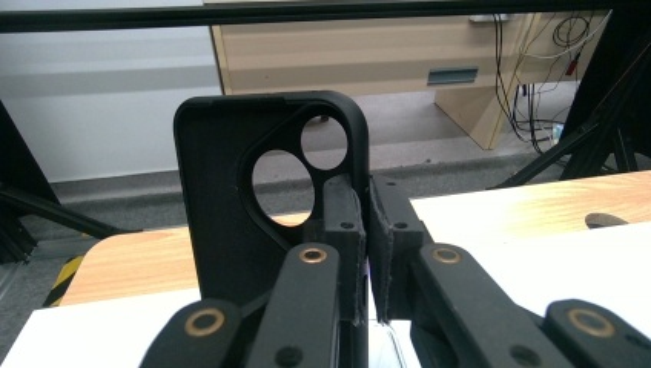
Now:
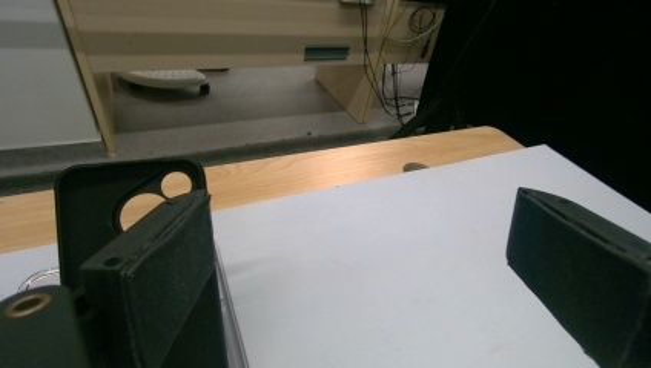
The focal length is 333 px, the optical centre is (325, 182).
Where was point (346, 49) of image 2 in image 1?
[474, 71]
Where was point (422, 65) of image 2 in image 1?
[568, 83]
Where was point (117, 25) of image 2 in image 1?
[258, 63]
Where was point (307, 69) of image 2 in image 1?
[427, 94]
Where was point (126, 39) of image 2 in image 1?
[264, 74]
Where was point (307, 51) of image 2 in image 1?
[431, 75]
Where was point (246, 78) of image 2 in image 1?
[363, 105]
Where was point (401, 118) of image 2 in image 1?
[536, 144]
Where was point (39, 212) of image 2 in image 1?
hidden
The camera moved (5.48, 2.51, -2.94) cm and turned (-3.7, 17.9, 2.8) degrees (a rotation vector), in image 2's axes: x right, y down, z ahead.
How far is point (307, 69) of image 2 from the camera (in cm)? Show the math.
Same point in image 1: (427, 94)
Lens distortion: small
Corrected for the turn = (427, 94) rotated by (3.7, -17.9, -2.8) degrees = (316, 72)
Parallax in x = 316 - 307 = 9 px, too small to triangulate
Depth ~ 226.9 cm
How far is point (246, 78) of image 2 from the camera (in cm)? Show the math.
Same point in image 1: (363, 105)
Lens distortion: small
Corrected for the turn = (363, 105) rotated by (3.7, -17.9, -2.8) degrees = (253, 81)
Parallax in x = 253 - 246 = 7 px, too small to triangulate
Depth ~ 202.9 cm
